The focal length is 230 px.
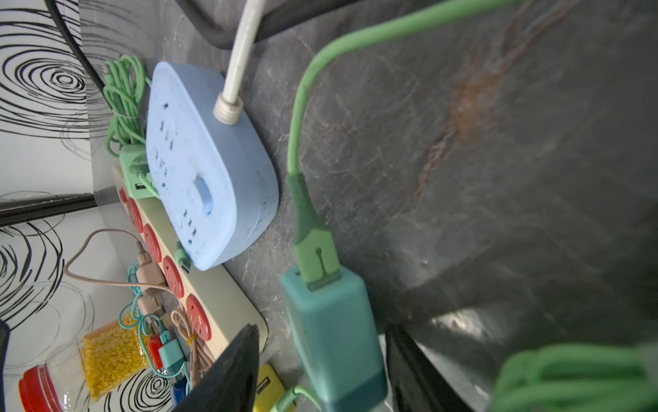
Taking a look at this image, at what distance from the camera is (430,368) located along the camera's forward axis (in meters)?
0.069

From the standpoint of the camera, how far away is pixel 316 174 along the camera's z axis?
4.21 inches

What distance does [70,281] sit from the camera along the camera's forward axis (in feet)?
2.066

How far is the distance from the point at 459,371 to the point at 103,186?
0.693 metres

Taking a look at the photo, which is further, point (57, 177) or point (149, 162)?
point (57, 177)

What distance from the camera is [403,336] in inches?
3.27

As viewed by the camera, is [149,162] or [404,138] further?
[149,162]

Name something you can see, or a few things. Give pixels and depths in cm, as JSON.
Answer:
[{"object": "power strip", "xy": [221, 296], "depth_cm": 17.9}]

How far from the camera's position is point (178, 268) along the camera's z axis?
190 millimetres

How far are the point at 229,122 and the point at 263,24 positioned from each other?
4.2 cm

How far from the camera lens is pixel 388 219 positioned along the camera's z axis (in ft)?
0.294

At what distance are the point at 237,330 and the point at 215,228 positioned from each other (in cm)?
8.4

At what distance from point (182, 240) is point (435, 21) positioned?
174 millimetres

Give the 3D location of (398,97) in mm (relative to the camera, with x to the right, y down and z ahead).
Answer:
(26, -33, 77)

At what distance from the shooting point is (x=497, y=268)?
7.0 centimetres

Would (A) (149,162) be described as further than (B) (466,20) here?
Yes

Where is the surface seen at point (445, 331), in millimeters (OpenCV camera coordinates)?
(46, 44, 86)

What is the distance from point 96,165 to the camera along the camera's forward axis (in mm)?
502
